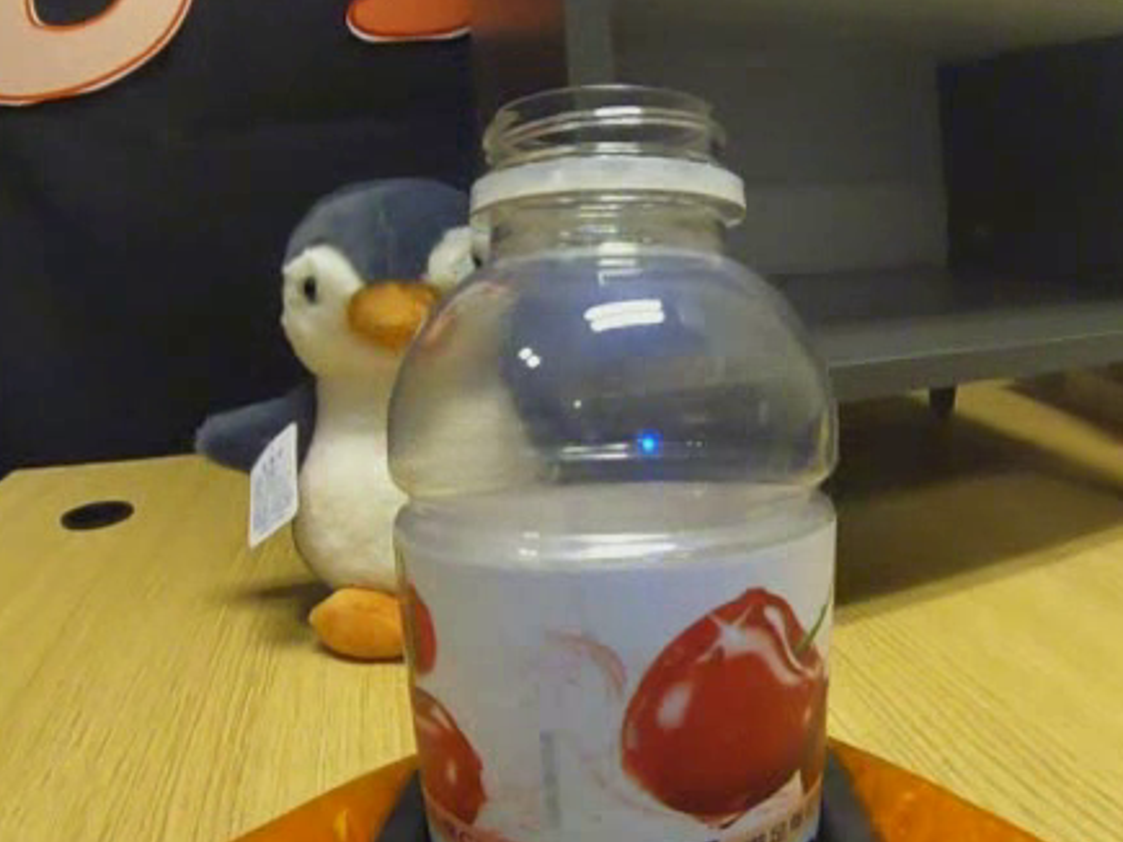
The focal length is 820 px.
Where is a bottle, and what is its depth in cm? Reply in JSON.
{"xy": [618, 610], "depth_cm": 8.6}
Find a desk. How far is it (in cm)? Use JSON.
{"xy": [55, 714], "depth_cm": 27.5}
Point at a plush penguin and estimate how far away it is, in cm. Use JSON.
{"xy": [360, 391], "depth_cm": 34.7}
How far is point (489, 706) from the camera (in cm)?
9.0
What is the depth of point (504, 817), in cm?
9.1
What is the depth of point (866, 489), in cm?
49.2
